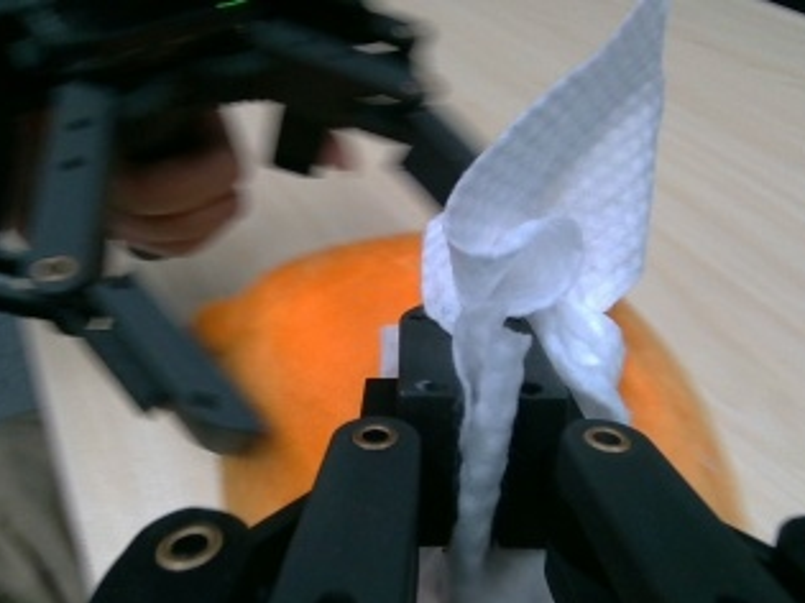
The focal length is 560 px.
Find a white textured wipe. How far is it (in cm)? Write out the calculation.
Location: (553, 244)
Edges: (423, 291), (606, 310)
Size in pixels = √((606 - 423)² + (310 - 291)²) = 184 px
Physical size ≈ 3.3 cm
Distance = focal length · physical size / size in pixels = 560 · 3.3 / 184 = 10.0 cm
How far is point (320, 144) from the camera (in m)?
0.173
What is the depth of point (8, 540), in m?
0.271
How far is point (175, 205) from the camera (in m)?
0.168
